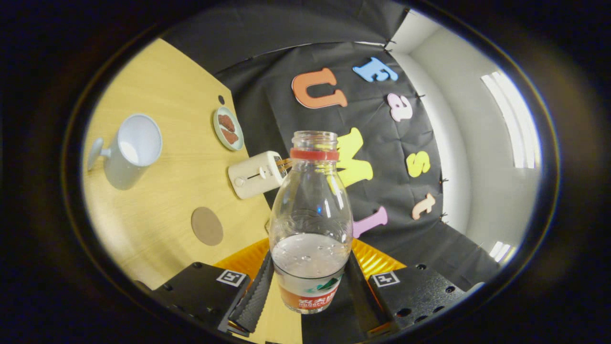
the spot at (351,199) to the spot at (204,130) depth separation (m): 0.502
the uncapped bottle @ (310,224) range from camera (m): 0.087
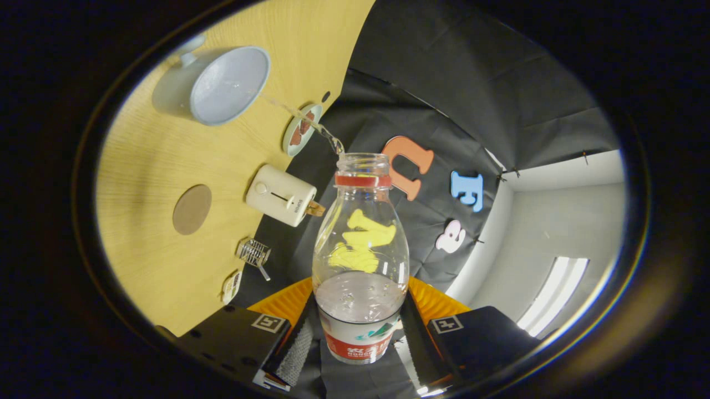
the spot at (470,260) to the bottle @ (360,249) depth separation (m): 1.404
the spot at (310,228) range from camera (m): 0.802
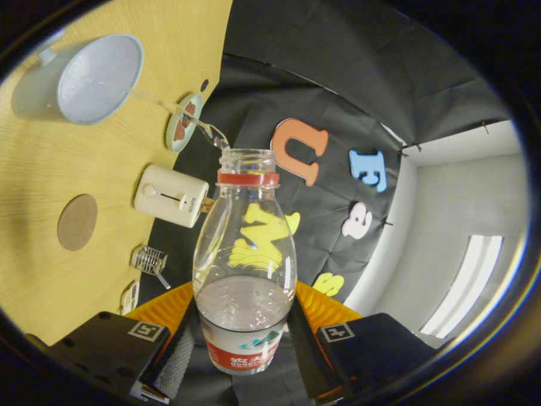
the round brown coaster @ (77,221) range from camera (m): 0.171
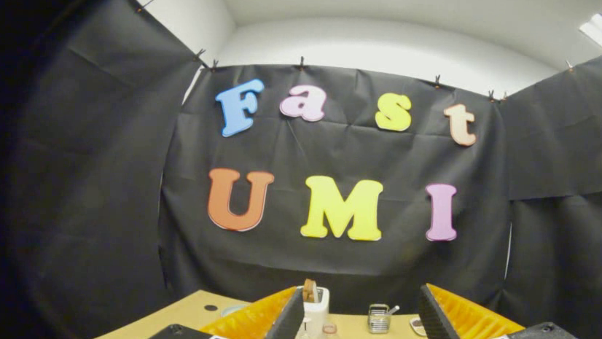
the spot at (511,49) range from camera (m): 1.342
